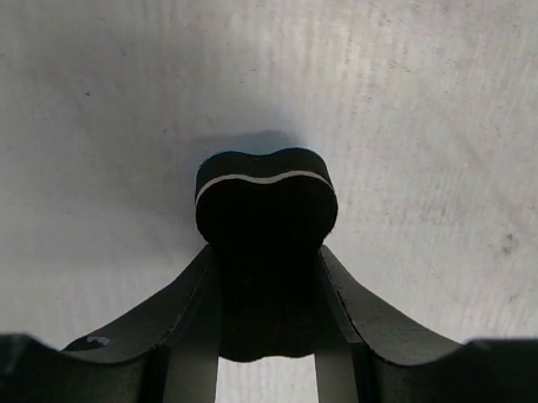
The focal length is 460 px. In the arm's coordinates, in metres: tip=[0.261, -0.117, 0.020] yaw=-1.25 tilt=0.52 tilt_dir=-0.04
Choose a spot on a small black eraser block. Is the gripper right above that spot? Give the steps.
Small black eraser block: at (266, 202)
Spot straight below the gripper: (268, 252)
Error right in the picture ≈ -0.004 m
Error up in the picture ≈ 0.023 m
Picture right, in the arm's axes = (cos(yaw), sin(yaw)) = (cos(-1.25), sin(-1.25)) = (0.315, -0.949)
Picture up, in the arm's axes = (-sin(yaw), cos(yaw)) = (0.949, 0.315)
Move = error right * picture right + error up * picture up = -0.004 * (0.315, -0.949) + 0.023 * (0.949, 0.315) = (0.021, 0.011) m
Goal = tip + move = (0.261, -0.117) + (0.021, 0.011) = (0.282, -0.106) m
Length of the move = sqrt(0.021^2 + 0.011^2) = 0.024 m
Lined up (within 0.02 m)? 0.024 >= 0.02, so no
